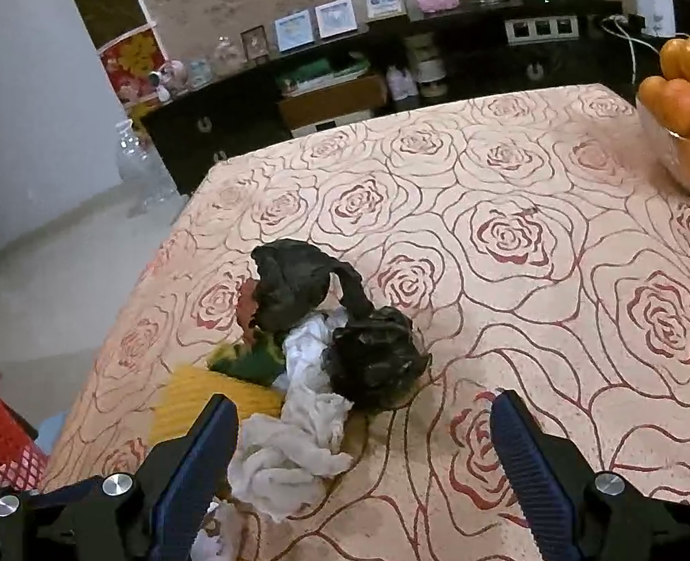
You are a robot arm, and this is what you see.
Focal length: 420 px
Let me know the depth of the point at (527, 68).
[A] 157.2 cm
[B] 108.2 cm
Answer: B
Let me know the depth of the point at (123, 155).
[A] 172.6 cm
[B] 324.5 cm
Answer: A
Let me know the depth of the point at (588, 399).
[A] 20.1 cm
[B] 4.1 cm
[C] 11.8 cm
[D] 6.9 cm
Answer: A
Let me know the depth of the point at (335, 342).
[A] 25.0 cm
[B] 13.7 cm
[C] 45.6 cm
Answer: A
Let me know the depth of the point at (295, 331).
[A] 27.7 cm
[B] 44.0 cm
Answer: A
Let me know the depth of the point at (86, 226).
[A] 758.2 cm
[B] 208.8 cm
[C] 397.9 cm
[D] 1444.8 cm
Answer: B
